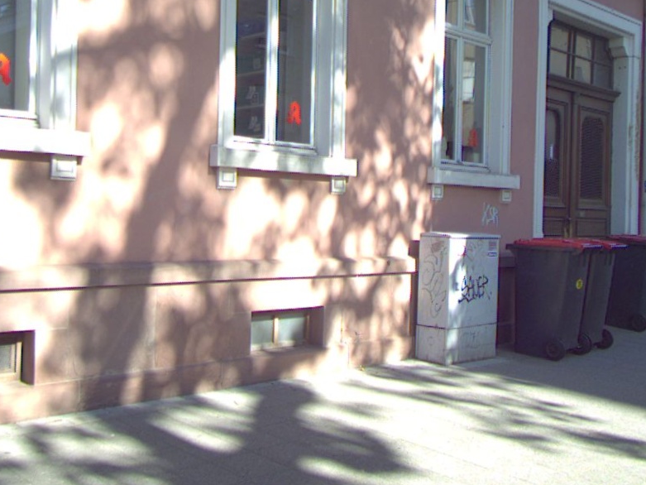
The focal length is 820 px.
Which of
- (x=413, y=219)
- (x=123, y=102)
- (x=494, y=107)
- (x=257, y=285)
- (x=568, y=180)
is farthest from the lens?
(x=568, y=180)

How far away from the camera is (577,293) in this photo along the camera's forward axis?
779 centimetres

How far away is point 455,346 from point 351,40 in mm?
2631

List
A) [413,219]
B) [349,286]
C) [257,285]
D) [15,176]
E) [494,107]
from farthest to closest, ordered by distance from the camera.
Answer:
[494,107] > [413,219] > [349,286] > [257,285] > [15,176]

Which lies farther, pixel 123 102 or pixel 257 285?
pixel 257 285

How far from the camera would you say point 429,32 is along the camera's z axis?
24.4ft

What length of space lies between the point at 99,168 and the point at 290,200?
1.68 meters

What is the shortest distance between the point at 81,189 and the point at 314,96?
2.35 metres

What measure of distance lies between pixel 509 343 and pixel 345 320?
7.61ft

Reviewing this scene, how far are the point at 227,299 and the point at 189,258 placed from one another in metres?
0.43

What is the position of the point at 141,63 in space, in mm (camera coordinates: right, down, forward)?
(-1171, -1113, 5191)

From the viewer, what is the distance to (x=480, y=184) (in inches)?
319

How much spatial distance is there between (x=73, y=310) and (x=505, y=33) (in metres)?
5.49

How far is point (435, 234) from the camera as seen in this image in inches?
286

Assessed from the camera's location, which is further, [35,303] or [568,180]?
[568,180]

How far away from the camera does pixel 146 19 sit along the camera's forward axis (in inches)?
205

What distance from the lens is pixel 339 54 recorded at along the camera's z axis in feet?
21.5

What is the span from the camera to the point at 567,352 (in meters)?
7.68

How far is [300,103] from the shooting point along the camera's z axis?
6.89m

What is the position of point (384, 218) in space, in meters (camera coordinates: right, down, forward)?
(0.50, -0.20, 7.05)

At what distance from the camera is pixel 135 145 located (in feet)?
17.1

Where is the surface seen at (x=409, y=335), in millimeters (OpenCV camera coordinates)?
(737, 771, 7261)

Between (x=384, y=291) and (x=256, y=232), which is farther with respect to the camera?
(x=384, y=291)
